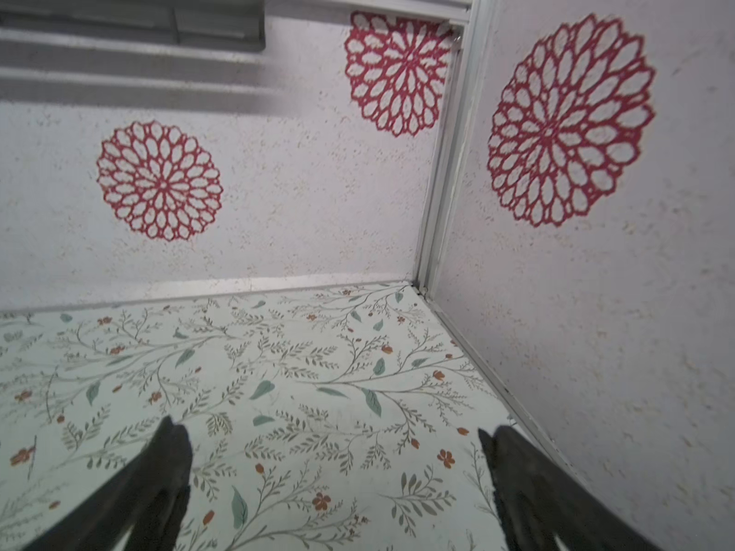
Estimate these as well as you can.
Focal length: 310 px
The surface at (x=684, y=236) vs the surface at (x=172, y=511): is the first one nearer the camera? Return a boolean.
false
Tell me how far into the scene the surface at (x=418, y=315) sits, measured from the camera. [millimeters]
514 millimetres
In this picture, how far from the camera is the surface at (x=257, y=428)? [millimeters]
315 millimetres
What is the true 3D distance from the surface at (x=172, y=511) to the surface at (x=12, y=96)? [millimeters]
546 millimetres
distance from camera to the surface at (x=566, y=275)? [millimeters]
376 millimetres
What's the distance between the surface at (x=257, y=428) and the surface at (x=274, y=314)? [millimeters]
188 millimetres
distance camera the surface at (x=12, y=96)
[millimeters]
347 millimetres
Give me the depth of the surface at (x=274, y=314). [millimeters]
477 millimetres
